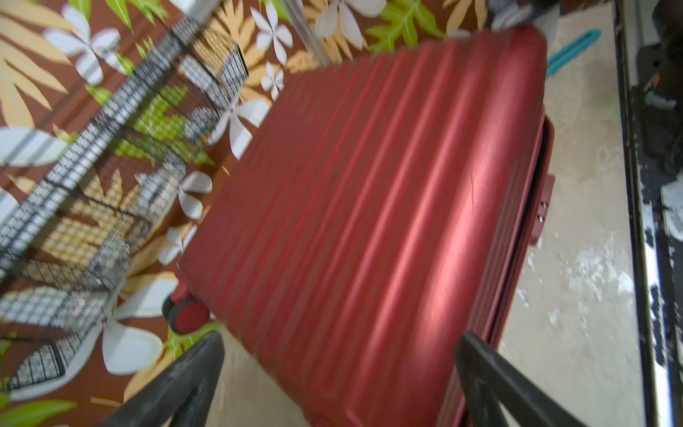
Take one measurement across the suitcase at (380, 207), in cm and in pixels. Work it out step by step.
Real size: about 36.3 cm
Opposite edges: (294, 399), (456, 40)
Apparent size = sqrt((456 - 294)^2 + (399 - 40)^2) = 394 px
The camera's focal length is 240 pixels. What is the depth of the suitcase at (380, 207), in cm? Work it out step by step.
Depth = focal length * real size / apparent size = 240 * 36.3 / 394 = 22.1 cm
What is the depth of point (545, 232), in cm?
35.4
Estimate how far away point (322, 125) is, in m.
0.313
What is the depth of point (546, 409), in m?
0.060
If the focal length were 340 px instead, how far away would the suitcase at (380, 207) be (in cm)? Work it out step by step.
Depth = focal length * real size / apparent size = 340 * 36.3 / 394 = 31.3 cm
